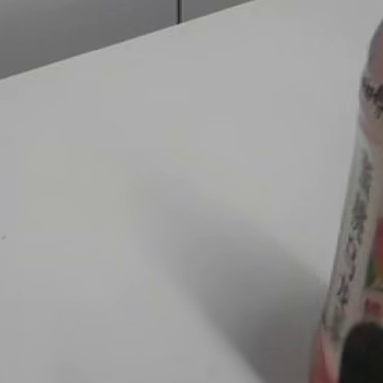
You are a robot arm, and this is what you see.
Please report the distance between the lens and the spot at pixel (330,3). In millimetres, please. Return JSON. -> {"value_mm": 637}
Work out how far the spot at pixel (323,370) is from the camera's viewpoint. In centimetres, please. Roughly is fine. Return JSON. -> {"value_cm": 26}
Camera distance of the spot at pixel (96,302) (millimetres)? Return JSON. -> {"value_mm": 331}
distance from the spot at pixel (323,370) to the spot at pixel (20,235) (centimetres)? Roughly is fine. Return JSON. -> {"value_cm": 19}
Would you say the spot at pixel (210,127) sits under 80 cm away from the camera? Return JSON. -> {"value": true}
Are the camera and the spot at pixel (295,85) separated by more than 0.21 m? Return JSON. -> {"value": true}
